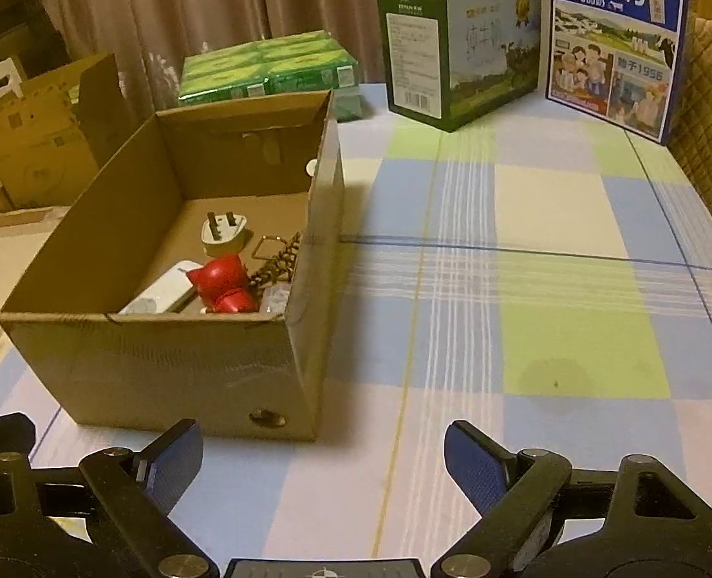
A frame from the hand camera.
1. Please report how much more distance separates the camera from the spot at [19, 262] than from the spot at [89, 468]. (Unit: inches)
36.6
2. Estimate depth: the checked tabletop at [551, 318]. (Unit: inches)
15.7
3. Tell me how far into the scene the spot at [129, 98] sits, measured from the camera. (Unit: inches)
67.7
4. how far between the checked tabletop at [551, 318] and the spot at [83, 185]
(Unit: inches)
49.6
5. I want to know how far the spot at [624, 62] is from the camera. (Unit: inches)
23.2
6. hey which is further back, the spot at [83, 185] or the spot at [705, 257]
spot at [83, 185]
